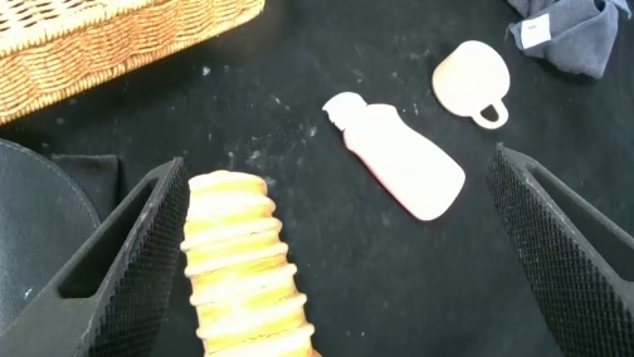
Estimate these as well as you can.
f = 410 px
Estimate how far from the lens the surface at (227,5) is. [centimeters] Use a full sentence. The range from the camera to the surface at (227,5) is 28.6 centimeters.
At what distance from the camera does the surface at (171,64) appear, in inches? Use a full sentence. The z-distance from the camera to the surface at (171,64) is 11.4 inches.
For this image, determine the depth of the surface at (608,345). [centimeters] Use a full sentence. The camera sees the surface at (608,345) at a depth of 7.8 centimeters.
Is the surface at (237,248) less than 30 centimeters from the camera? Yes
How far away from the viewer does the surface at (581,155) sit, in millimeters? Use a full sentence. The camera sees the surface at (581,155) at a depth of 406 millimeters.
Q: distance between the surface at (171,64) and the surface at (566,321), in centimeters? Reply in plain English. Straight-line distance, the surface at (171,64) to the surface at (566,321): 27.9 centimeters.
